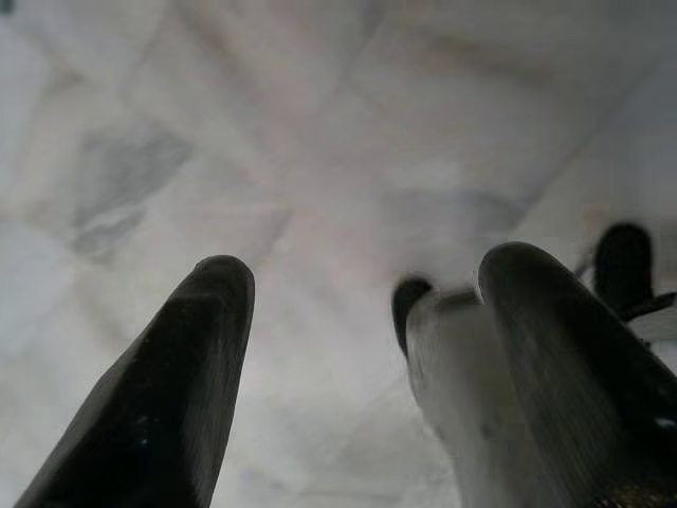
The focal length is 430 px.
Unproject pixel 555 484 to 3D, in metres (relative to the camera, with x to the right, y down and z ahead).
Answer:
(0.035, 0.038, 0.071)

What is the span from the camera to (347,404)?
2.124 feet

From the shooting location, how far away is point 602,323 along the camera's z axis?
0.068m

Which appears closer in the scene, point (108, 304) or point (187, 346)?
point (187, 346)

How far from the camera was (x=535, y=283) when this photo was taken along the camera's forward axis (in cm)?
8.4

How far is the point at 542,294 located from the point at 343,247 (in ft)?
1.810

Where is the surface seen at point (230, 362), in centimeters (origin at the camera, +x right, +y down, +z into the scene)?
(-2.0, 1.9, 7.7)

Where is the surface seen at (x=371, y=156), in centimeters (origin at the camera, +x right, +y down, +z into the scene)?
(4.2, -14.3, 61.8)

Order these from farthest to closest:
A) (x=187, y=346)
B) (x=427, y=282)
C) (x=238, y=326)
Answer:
(x=427, y=282) > (x=238, y=326) > (x=187, y=346)

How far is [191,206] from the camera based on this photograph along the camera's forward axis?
25.56 inches

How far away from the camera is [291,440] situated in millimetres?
663

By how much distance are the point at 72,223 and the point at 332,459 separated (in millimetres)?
555

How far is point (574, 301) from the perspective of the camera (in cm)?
7.5

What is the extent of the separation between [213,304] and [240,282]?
1.6 centimetres

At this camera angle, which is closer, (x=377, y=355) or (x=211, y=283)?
(x=211, y=283)

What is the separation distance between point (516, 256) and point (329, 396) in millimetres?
596

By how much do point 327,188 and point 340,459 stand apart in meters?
0.410

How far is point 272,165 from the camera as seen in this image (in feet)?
2.070

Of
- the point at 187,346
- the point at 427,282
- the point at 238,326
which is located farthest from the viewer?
the point at 427,282

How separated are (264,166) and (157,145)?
175 mm

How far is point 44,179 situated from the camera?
70.0 centimetres

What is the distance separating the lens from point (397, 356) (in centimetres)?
63.3

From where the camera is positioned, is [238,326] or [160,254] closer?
[238,326]
